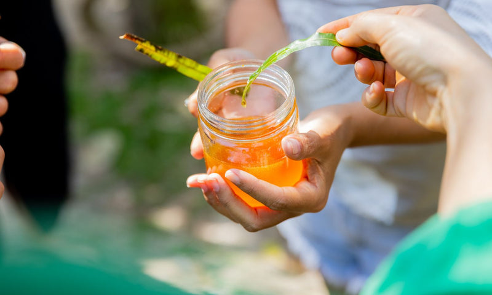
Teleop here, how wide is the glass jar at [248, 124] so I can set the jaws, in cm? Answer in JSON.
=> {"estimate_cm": 6.5}
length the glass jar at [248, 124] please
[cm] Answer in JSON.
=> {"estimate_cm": 9.5}
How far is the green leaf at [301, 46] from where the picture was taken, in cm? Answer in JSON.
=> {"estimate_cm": 41.7}
